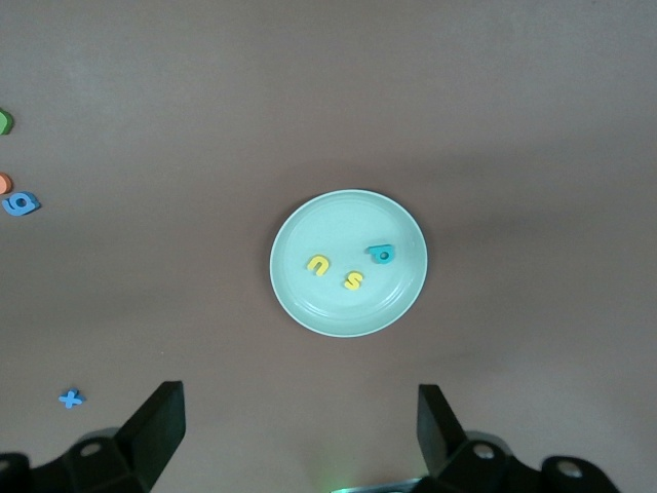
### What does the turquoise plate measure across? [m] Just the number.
0.196

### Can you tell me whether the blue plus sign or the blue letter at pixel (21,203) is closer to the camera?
blue letter

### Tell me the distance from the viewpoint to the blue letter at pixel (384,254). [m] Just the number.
0.517

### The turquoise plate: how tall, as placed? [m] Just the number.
0.019

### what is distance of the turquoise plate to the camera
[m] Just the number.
0.518

